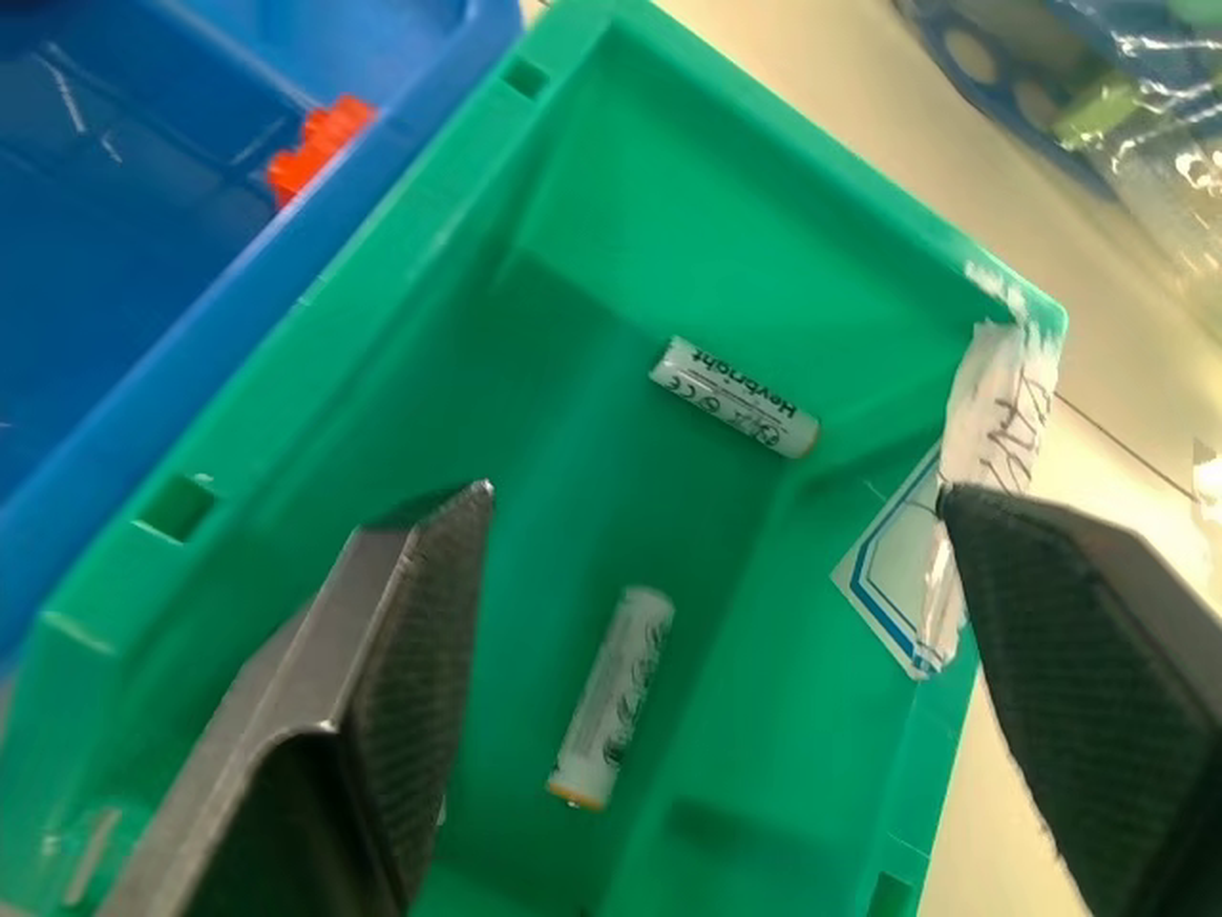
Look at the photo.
Is the battery less wide than 35mm? (yes/no) yes
To reach the green bin at (621, 195), which vertical direction in the picture must the battery travel? up
